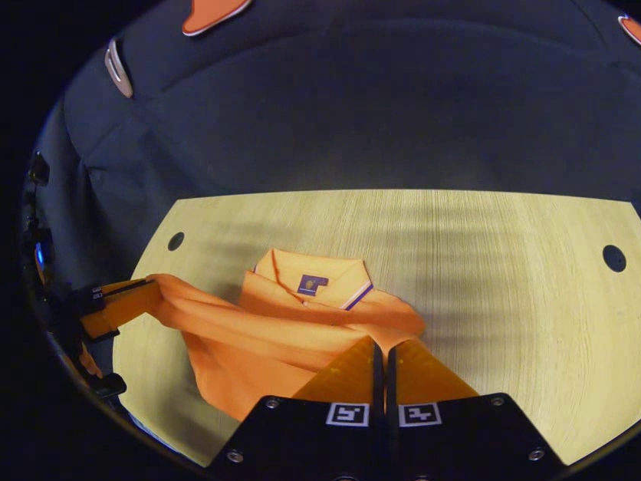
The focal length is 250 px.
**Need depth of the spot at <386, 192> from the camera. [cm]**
Around 39.1cm.

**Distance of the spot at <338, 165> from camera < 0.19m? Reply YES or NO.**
NO.

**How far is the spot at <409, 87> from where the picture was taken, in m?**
Around 0.208m.

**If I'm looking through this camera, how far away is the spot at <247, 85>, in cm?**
Around 25.8cm.

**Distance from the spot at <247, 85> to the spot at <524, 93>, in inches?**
Around 13.4in.

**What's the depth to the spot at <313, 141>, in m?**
Around 0.330m.

